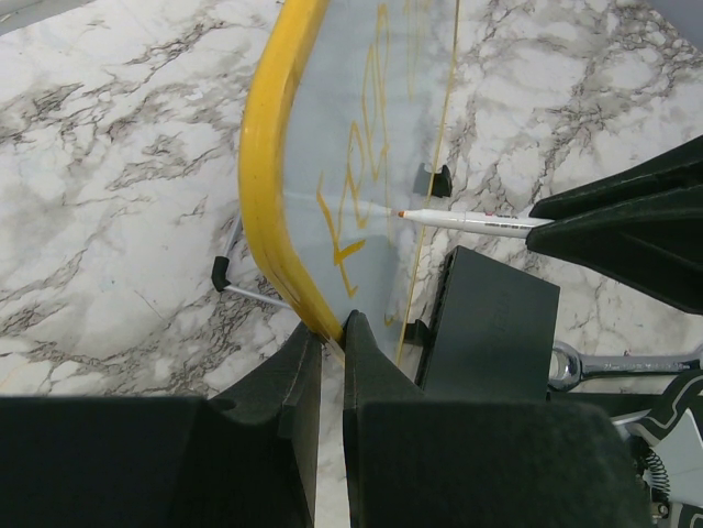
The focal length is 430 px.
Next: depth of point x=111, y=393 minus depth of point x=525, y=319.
-0.066 metres
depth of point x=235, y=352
0.313 metres
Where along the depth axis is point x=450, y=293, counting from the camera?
0.343 metres
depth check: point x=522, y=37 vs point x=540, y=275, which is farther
Point x=522, y=37
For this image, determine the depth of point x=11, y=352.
0.279 metres
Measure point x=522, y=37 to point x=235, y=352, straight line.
0.476 metres
